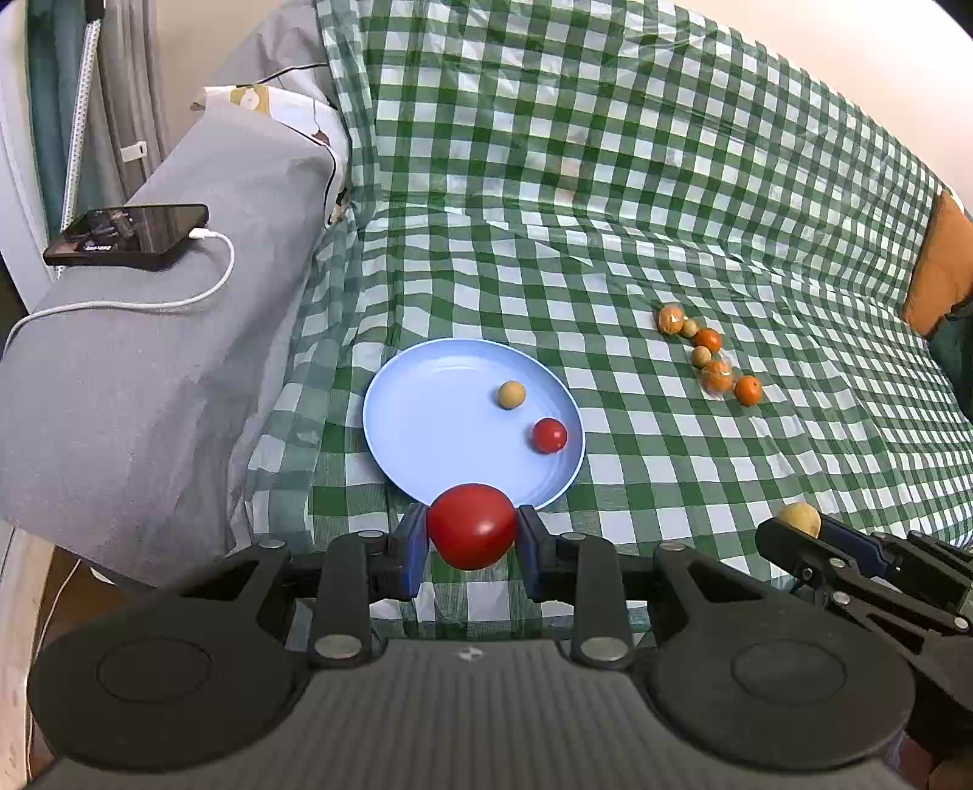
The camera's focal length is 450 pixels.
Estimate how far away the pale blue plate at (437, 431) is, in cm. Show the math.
Physical size ≈ 19.8 cm
Opposite edges: (363, 419), (582, 426)
Apparent size = √((582 - 363)² + (426 - 419)²) = 219 px
Distance from the camera = focal length · physical size / apparent size = 450 · 19.8 / 219 = 40.7 cm
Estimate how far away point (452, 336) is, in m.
0.49
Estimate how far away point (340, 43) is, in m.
0.47
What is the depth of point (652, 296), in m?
0.61
